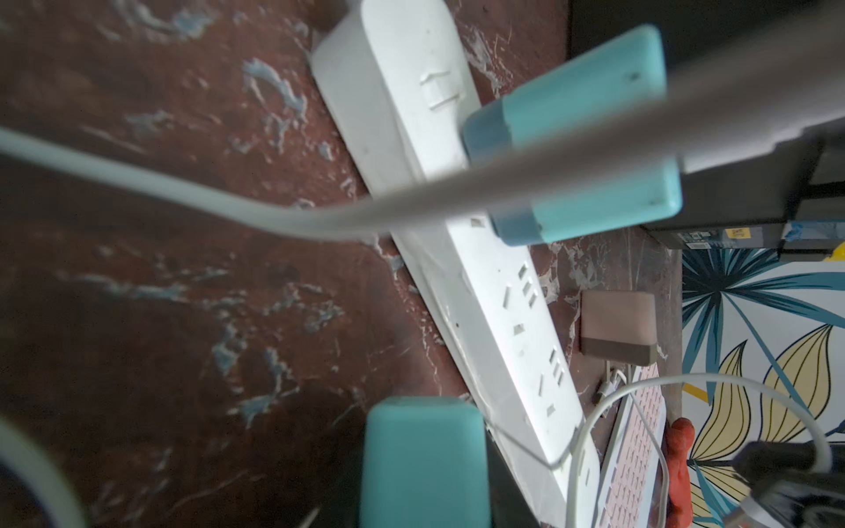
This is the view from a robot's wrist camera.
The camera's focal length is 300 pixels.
Q: The teal charger at 614,78 moves left: farther from gripper? Yes or no?
A: no
Q: Straight-line from the fingertips, is the white power strip at 388,64 at most 3 inches away? Yes or no?
A: no
Q: Which vertical direction in the image leads the gripper away from the teal charger at 614,78?
A: down
